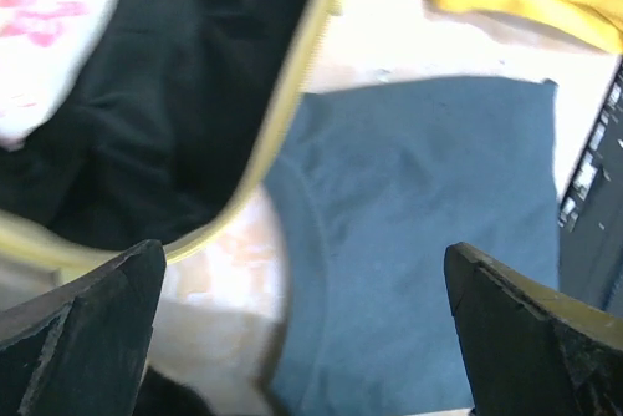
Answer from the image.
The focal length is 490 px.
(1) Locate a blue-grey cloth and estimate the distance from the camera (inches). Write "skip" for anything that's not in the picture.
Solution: x=420, y=218, 13.1 in
